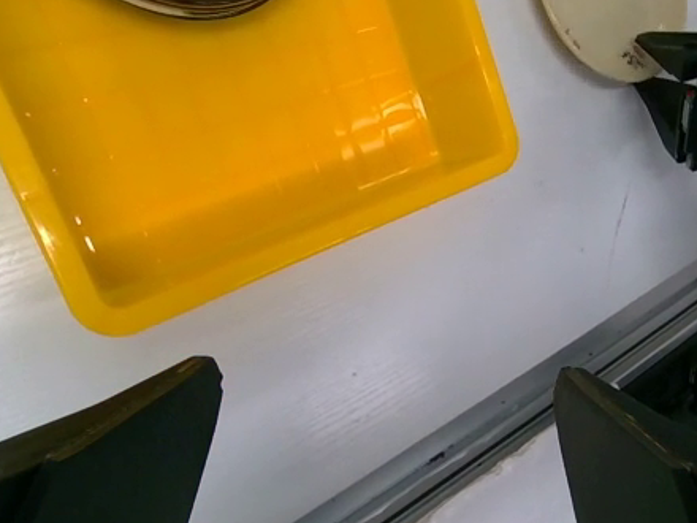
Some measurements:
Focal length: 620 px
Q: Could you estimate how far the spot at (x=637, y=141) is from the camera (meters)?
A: 0.49 meters from the camera.
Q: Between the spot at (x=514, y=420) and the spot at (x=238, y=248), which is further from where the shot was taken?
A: Farther: the spot at (x=514, y=420)
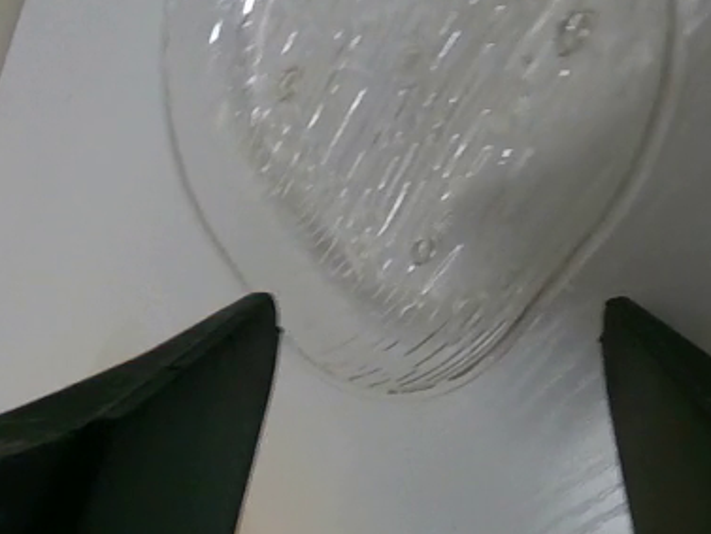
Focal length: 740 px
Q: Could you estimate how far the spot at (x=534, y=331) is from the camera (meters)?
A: 0.16 meters from the camera.
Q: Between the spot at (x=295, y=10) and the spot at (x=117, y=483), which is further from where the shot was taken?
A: Farther: the spot at (x=295, y=10)
